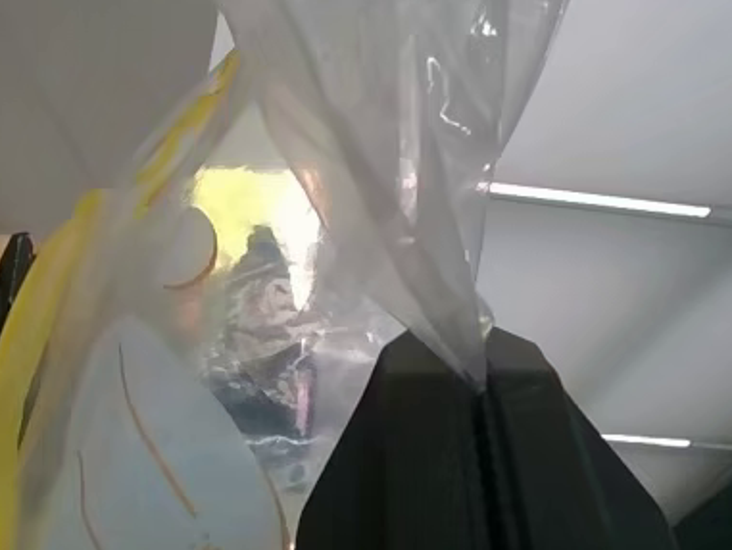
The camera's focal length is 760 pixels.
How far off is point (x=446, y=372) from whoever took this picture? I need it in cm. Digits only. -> 8
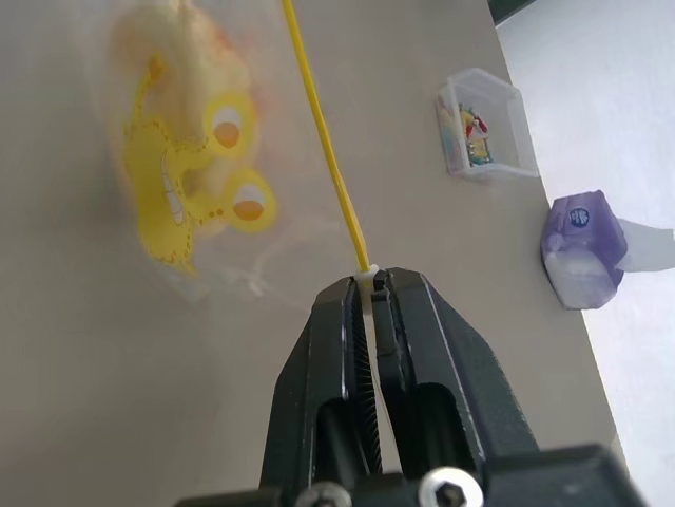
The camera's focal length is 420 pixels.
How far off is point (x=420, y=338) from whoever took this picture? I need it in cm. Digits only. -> 7
